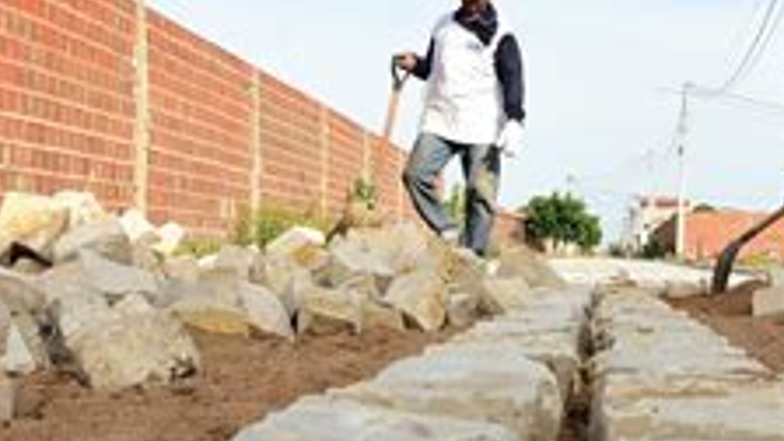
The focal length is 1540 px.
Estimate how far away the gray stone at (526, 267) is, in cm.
802.3
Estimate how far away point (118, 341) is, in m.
3.475
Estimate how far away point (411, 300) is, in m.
5.340
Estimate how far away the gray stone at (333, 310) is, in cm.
494.9
